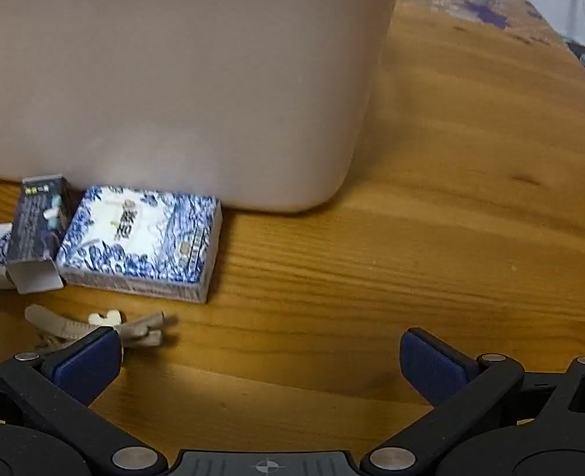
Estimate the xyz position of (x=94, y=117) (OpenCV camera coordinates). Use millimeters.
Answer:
(-78, -48, 157)

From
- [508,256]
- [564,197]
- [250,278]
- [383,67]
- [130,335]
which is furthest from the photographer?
[383,67]

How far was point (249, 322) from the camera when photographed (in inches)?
6.97

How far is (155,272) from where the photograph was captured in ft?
0.54

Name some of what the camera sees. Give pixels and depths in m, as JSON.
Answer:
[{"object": "round wooden tabletop", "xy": [474, 194], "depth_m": 0.237}]

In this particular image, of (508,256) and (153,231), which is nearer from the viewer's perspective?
(153,231)

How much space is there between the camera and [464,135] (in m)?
0.27

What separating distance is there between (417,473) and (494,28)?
50.6 cm

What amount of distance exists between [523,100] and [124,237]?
1.059ft

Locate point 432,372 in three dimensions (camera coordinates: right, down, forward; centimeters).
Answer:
(3.9, 3.7, 11.1)

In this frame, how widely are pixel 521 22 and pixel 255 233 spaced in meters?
0.49

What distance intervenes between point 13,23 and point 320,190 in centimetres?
14.6

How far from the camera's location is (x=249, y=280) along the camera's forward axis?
19.0 cm

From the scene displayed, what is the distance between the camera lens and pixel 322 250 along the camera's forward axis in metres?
0.20

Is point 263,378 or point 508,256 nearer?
point 263,378

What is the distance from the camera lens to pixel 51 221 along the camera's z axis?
0.17 metres

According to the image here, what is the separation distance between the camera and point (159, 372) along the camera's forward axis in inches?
6.26

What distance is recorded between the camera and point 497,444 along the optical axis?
0.192 feet
